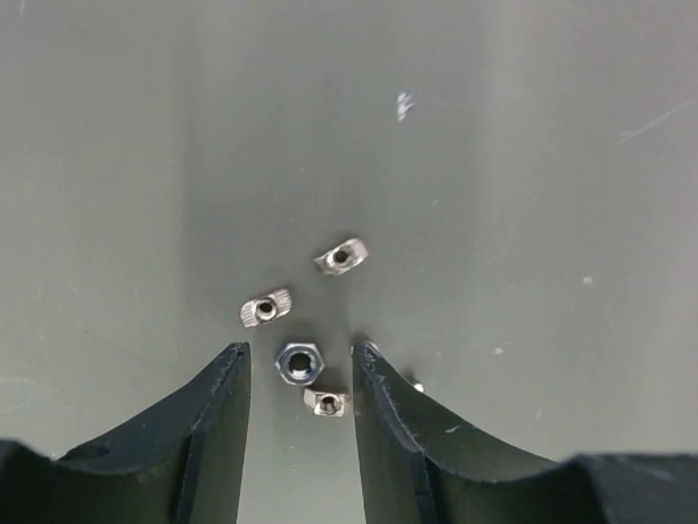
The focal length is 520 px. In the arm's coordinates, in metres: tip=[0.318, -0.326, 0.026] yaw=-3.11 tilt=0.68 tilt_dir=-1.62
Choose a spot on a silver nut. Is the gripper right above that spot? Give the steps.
Silver nut: pixel (299, 364)
Spot straight below the gripper: (297, 345)
Gap right in the picture ~ 0.001 m
Gap up in the picture ~ -0.007 m
Picture right, in the arm's axes = (cos(yaw), sin(yaw)) = (cos(-3.11), sin(-3.11)) = (-1.000, -0.032)
Picture up, in the arm's axes = (-sin(yaw), cos(yaw)) = (0.032, -1.000)
Move = gap right * picture right + gap up * picture up = 0.001 * (-1.000, -0.032) + (-0.007) * (0.032, -1.000) = (-0.001, 0.007) m
Goal = tip + move = (0.318, -0.326) + (-0.001, 0.007) = (0.317, -0.319) m
Length of the move = sqrt((-0.001)**2 + 0.007**2) = 0.007 m
Lined up (within 0.02 m)? 0.007 < 0.02, so yes
